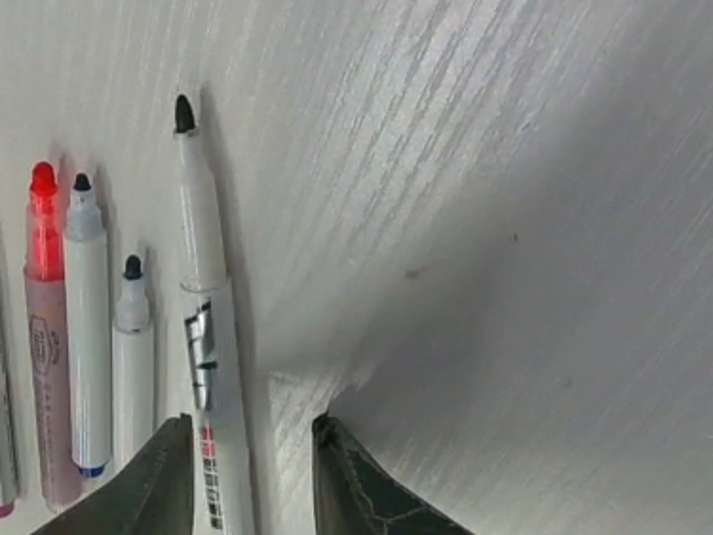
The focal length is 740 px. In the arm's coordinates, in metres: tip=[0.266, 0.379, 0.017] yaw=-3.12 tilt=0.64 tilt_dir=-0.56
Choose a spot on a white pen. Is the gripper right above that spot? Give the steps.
White pen: pixel (208, 307)
Spot straight below the gripper: (275, 407)
Error right in the picture ~ -0.014 m
Error up in the picture ~ 0.022 m
Picture right, in the arm's axes = (cos(yaw), sin(yaw)) = (cos(-3.12), sin(-3.12)) = (-1.000, -0.022)
Picture up, in the arm's axes = (-sin(yaw), cos(yaw)) = (0.022, -1.000)
Move = error right * picture right + error up * picture up = -0.014 * (-1.000, -0.022) + 0.022 * (0.022, -1.000) = (0.014, -0.022) m
Goal = tip + move = (0.266, 0.379) + (0.014, -0.022) = (0.280, 0.357) m
Length of the move = sqrt(0.014**2 + (-0.022)**2) = 0.026 m
Lined up (within 0.02 m)? 0.026 >= 0.02, so no
